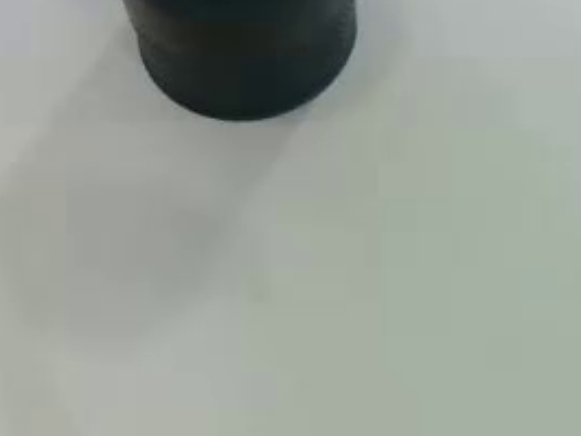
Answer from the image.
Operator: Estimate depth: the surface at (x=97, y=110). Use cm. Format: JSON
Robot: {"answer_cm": 29.2}
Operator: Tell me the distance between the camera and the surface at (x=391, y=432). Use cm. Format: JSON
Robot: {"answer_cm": 25.6}
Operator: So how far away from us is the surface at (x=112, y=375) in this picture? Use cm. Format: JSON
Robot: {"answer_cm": 26.6}
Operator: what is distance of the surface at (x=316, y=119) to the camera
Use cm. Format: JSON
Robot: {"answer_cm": 28.7}
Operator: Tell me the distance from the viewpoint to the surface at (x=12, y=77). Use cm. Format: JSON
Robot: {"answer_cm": 29.8}
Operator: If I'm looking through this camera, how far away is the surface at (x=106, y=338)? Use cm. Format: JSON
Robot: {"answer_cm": 26.9}
